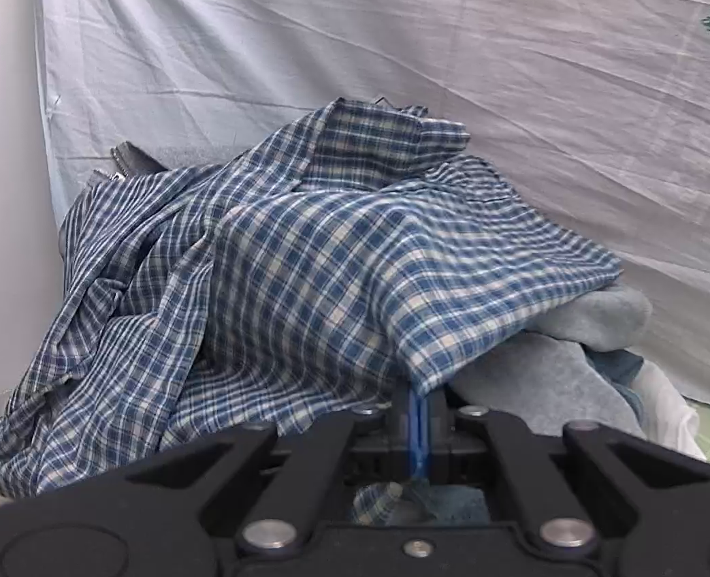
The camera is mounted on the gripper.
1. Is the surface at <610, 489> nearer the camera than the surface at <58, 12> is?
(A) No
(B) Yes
B
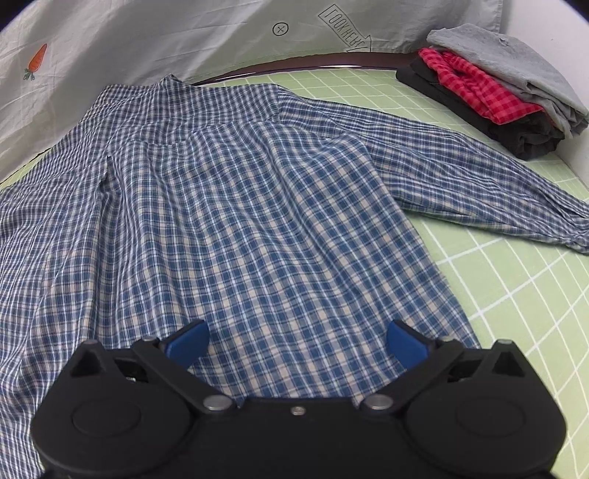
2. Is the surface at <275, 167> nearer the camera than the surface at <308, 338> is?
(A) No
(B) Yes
A
